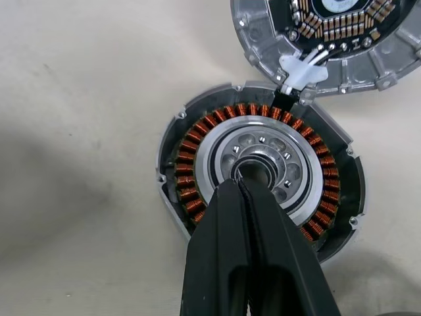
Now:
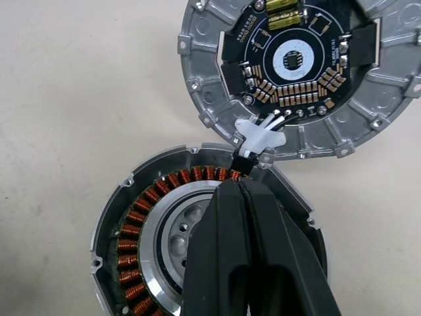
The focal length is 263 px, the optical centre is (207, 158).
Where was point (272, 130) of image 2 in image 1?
[315, 64]
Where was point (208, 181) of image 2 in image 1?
[252, 116]
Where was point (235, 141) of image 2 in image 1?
[278, 78]
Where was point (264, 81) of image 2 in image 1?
[311, 14]
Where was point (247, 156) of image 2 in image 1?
[288, 93]
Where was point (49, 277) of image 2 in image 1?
[114, 199]
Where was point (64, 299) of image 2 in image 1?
[129, 217]
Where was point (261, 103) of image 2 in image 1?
[305, 38]
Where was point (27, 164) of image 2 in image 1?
[83, 106]
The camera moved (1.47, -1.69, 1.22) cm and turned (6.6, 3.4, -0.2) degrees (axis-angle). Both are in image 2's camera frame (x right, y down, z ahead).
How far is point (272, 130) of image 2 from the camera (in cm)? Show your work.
Match in image 1: (315, 64)
Lens distortion: small
With the camera's turn undone = (315, 64) rotated by (-6.6, -3.4, 0.2) degrees = (294, 99)
Shift in y = 99 − 130 = -31 px
Pixels from centre = 99 − 158 = -59 px
Depth = (focal length × move down − pixels from centre × move ahead) ÷ shift = (263 × (-1.69) − (-59) × 1.22) ÷ (-31) = (-444.47 − (-71.98)) ÷ (-31) = -372.49 ÷ (-31) = 12.0 cm
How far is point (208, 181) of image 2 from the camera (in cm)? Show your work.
Match in image 1: (252, 116)
Lens distortion: small
With the camera's turn undone = (252, 116) rotated by (-6.6, -3.4, 0.2) degrees = (236, 147)
Shift in y = 147 − 181 = -34 px
Pixels from centre = 147 − 158 = -11 px
Depth = (focal length × move down − pixels from centre × move ahead) ÷ shift = (263 × (-1.69) − (-11) × 1.22) ÷ (-34) = (-444.47 − (-13.42)) ÷ (-34) = -431.05 ÷ (-34) = 12.7 cm
